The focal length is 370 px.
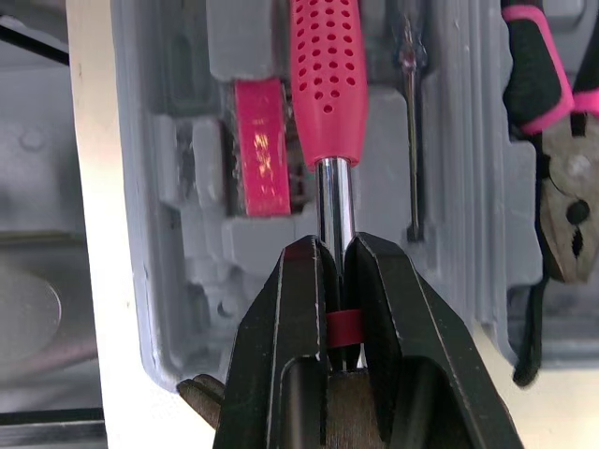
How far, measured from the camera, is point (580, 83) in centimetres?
12.6

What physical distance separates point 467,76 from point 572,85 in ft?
0.140

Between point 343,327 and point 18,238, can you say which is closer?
point 343,327

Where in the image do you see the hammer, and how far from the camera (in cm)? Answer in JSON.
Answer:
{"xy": [329, 76], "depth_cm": 9.6}

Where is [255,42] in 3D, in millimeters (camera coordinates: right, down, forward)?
(-14, -59, 120)

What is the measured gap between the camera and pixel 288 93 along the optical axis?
12.5 centimetres

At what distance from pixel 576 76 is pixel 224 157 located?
0.127 meters

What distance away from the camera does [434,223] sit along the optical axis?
0.131 meters

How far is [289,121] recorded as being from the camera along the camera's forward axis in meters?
0.126

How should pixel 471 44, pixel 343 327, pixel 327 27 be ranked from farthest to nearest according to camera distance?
pixel 471 44 → pixel 327 27 → pixel 343 327

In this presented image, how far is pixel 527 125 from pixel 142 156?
0.435ft

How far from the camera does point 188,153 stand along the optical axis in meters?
0.129

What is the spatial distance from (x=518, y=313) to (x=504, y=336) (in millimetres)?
10

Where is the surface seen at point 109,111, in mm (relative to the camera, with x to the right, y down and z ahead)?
(-71, -42, 139)

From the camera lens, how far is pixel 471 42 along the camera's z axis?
0.396 feet

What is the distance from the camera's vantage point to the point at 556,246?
128mm

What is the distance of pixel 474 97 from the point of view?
4.81 inches

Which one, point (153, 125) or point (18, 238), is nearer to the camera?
point (153, 125)
